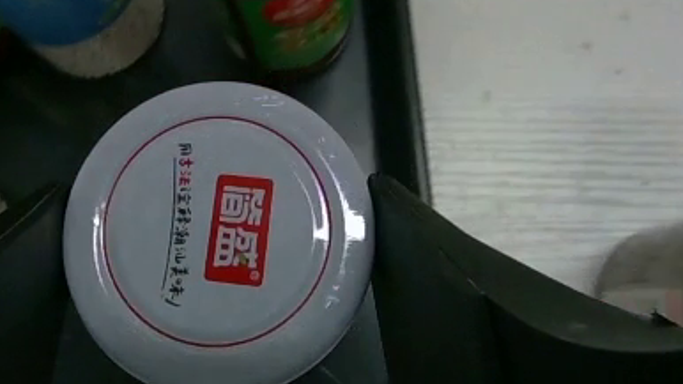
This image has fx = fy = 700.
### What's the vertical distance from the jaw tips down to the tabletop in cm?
The tool tip's height over the tabletop is 12.1 cm.

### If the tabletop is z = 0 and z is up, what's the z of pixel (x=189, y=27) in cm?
Relative to the tabletop, the height of pixel (x=189, y=27) is 0.0 cm.

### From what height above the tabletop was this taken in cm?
The camera is 26.8 cm above the tabletop.

